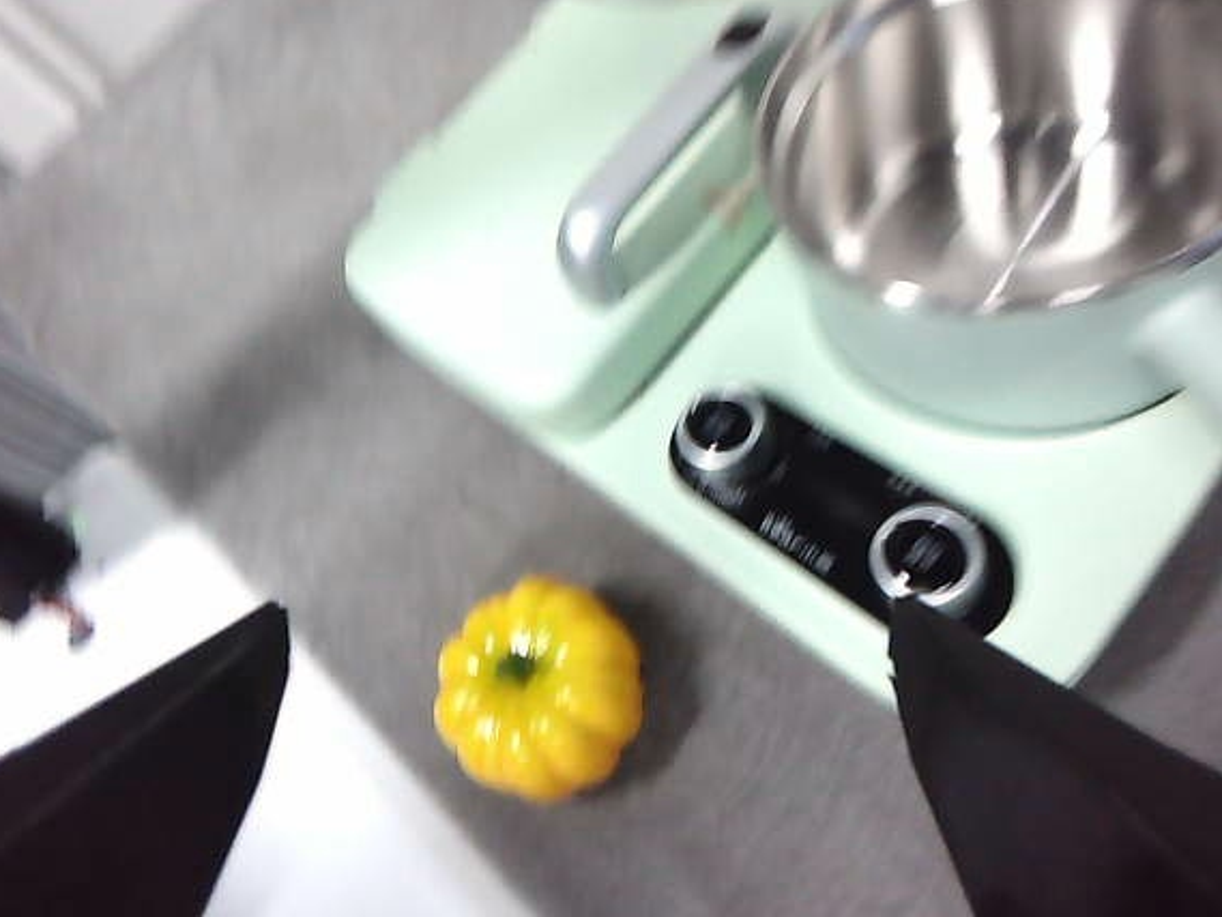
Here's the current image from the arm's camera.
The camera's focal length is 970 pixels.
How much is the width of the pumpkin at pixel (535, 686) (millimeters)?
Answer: 80 millimeters
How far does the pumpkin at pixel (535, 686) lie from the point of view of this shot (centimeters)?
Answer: 35.9 centimeters
